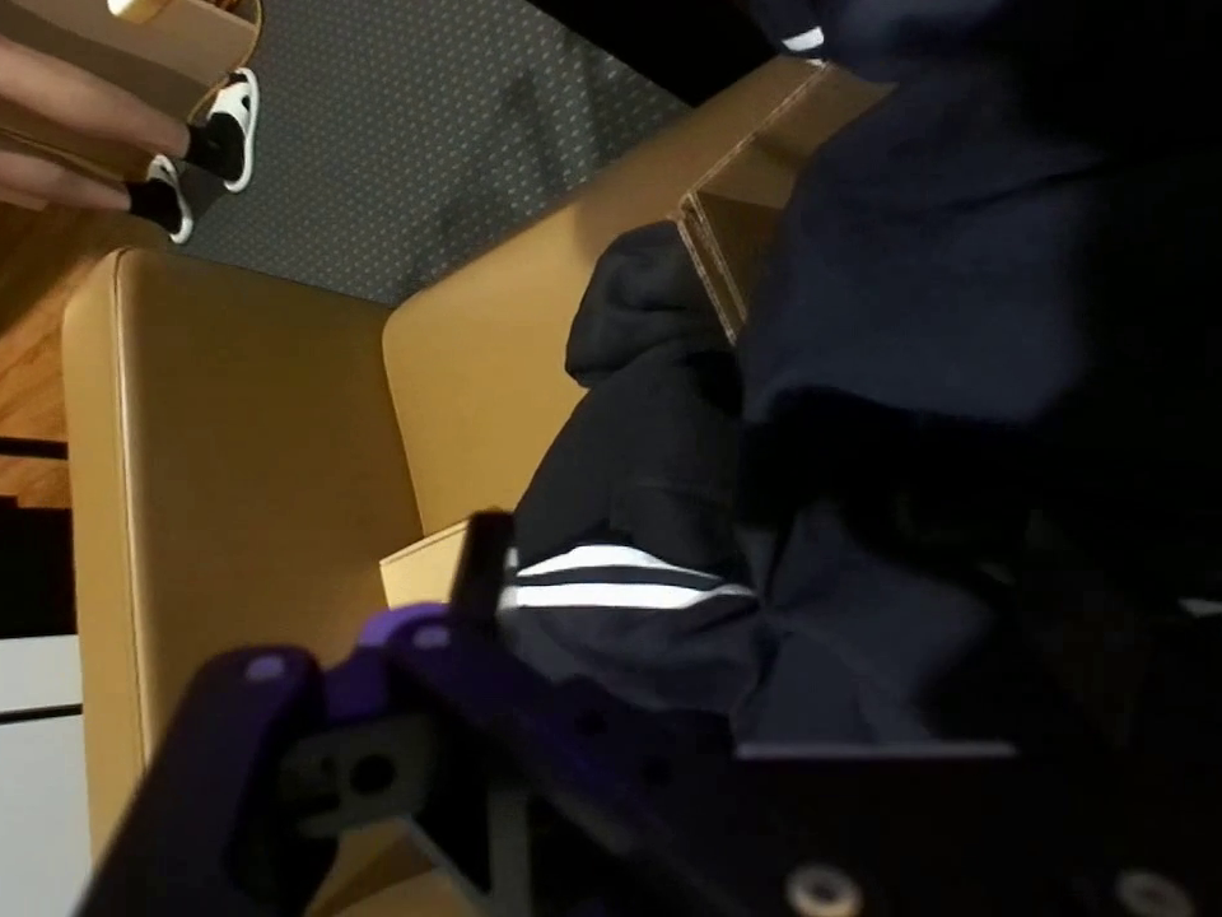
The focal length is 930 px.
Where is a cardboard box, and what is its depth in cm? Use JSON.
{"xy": [727, 218], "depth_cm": 37.4}
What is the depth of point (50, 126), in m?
1.988
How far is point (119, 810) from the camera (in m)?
0.647
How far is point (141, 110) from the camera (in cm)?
194.4
